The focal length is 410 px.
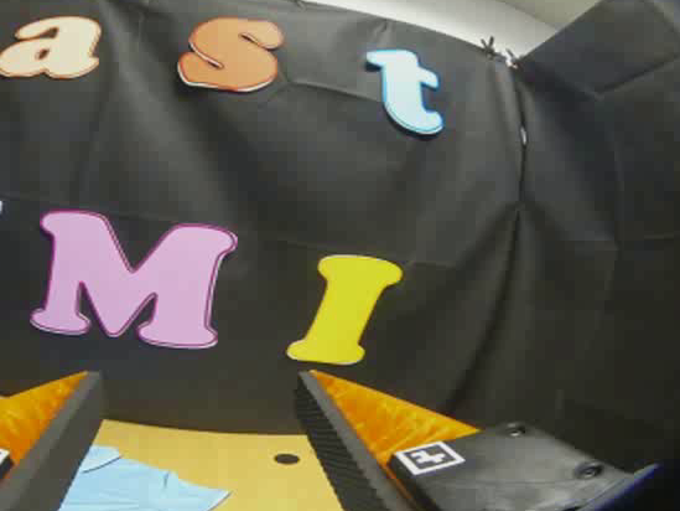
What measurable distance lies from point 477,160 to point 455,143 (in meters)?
0.08

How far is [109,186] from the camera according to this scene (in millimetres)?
639

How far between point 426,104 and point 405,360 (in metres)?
0.66

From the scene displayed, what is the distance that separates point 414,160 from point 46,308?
0.86m

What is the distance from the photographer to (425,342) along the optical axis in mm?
909

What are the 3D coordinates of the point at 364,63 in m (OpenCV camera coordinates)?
(0.089, -0.485, 0.818)

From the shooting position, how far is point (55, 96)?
1.906 ft

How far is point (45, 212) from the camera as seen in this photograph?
1.961ft

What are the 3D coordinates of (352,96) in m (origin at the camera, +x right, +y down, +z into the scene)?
(0.047, -0.383, 0.801)

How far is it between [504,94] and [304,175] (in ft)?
2.15

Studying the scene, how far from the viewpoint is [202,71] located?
27.17 inches

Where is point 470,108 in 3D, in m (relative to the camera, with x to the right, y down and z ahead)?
(0.360, -0.397, 0.916)

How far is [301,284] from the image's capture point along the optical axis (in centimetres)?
79.4

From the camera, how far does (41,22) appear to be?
0.54 metres

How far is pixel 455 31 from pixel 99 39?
120.7 cm

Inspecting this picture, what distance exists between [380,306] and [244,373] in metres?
0.33

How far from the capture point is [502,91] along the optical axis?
37.44 inches

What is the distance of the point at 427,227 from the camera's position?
0.88m
